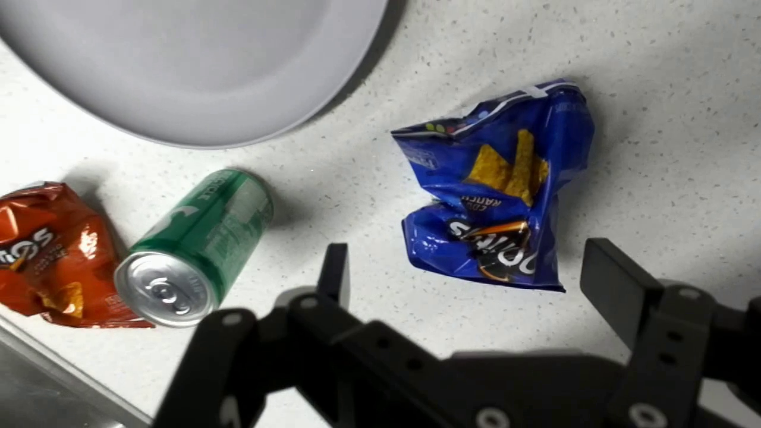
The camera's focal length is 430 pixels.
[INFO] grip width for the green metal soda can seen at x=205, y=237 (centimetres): 5.4
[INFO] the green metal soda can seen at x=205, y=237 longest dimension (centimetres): 11.0
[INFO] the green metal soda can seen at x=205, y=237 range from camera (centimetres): 24.0
